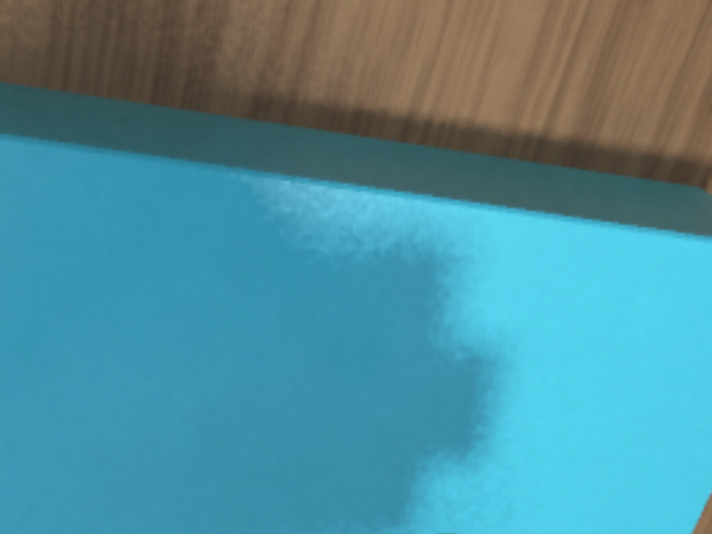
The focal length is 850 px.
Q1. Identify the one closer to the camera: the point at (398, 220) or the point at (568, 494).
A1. the point at (398, 220)

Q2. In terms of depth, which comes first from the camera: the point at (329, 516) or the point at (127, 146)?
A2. the point at (127, 146)

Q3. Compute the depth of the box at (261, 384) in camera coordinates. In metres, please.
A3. 0.163 meters

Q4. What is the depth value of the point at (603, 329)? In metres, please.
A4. 0.172 meters

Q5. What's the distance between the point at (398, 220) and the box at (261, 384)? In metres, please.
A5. 0.041 meters

